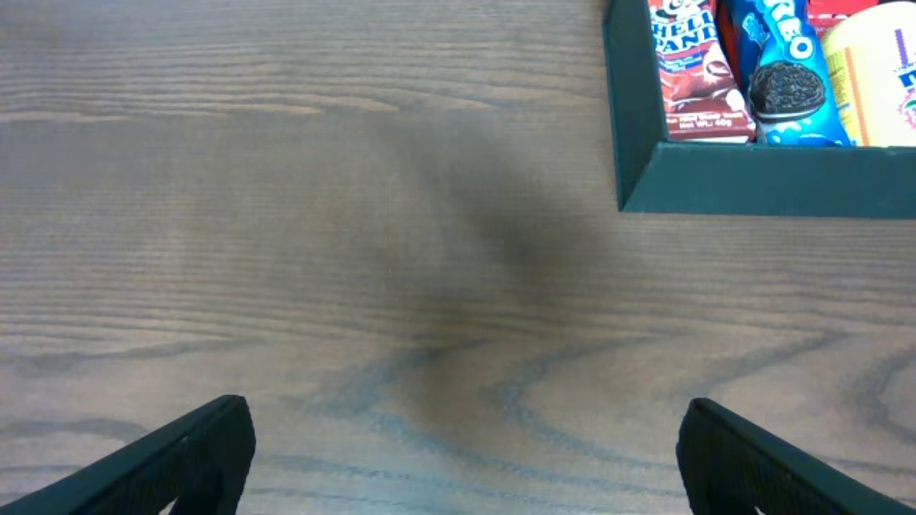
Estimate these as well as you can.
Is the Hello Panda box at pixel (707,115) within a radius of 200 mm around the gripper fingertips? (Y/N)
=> N.
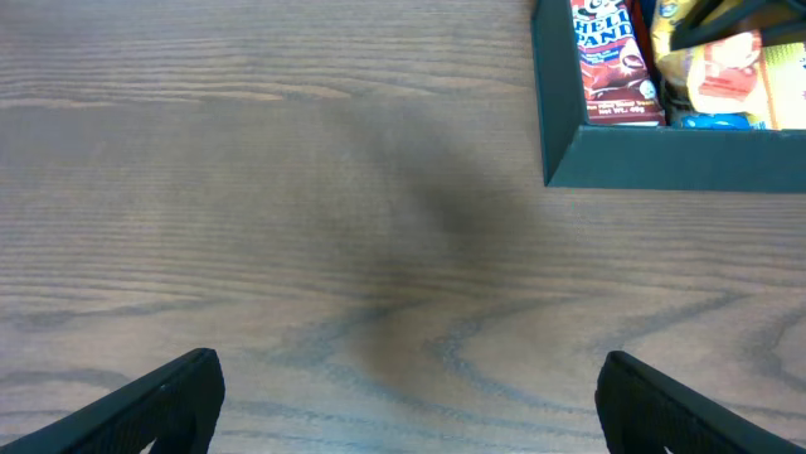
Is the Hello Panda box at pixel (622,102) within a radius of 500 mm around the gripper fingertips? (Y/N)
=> Y.
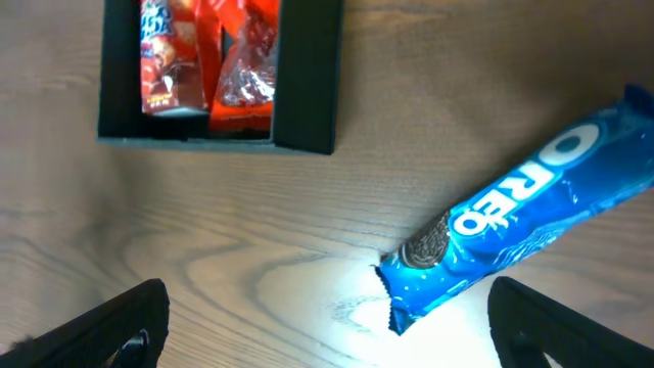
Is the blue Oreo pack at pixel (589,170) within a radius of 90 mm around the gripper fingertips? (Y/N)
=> N.
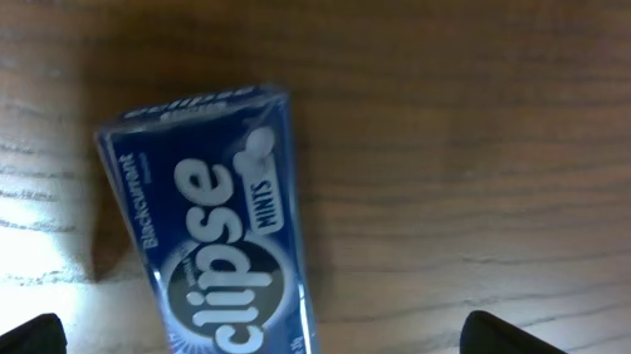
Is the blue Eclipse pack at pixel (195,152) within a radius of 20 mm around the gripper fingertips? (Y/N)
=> N.
